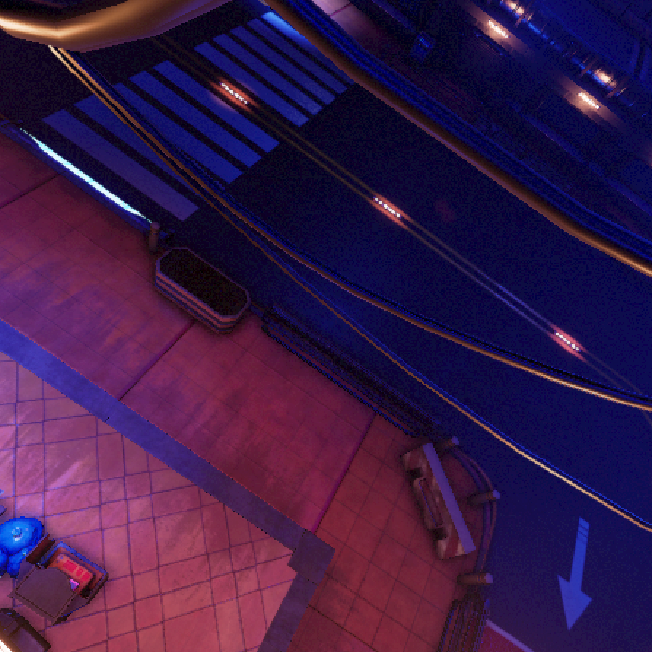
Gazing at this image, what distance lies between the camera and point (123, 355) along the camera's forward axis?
412 inches

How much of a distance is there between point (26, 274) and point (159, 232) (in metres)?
3.10

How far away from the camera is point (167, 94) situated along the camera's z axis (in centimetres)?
1501

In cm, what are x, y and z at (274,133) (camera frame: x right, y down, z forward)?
(-169, -656, 1597)

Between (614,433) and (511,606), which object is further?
(614,433)

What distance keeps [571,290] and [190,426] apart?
15156mm

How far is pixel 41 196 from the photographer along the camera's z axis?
457 inches

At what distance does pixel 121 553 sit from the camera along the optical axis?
8767 millimetres

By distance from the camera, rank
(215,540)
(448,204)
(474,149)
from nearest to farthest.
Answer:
(474,149) → (215,540) → (448,204)

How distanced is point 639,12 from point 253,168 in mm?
15965

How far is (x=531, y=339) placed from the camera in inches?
620

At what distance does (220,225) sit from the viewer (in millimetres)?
13336

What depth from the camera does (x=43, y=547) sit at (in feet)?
23.8

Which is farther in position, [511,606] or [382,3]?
[382,3]

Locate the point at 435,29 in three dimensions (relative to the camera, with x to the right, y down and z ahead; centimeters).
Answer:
(512, -1373, 2131)

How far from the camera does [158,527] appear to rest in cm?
916

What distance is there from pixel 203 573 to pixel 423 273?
1063 cm

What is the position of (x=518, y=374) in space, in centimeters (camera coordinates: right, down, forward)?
(625, 155, 1475)

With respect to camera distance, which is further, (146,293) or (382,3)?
(382,3)

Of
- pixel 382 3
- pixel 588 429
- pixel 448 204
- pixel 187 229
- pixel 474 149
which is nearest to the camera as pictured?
pixel 474 149

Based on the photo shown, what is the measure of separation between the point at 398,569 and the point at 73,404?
25.4 feet

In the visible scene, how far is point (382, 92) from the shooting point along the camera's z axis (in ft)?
4.87

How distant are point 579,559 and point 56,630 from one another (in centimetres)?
1219
